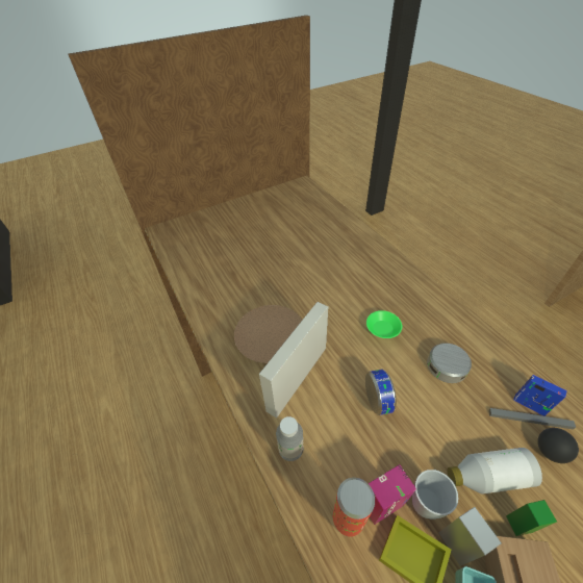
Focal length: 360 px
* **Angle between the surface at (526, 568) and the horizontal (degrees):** 1
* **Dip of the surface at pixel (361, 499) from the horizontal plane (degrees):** 0
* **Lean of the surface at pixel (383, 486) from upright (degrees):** 90
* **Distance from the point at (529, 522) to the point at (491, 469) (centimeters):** 8.0
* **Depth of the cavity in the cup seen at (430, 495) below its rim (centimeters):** 6.5
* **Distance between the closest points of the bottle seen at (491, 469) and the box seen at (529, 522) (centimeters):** 2.9
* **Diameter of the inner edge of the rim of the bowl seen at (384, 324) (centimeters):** 7.8
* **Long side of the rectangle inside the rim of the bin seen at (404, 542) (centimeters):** 7.4
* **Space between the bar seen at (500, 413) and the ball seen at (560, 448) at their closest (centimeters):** 2.5
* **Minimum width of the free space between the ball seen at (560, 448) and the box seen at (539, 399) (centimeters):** 4.0
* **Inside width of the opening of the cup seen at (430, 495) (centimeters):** 6.0
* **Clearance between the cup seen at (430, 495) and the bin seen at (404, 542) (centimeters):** 2.1
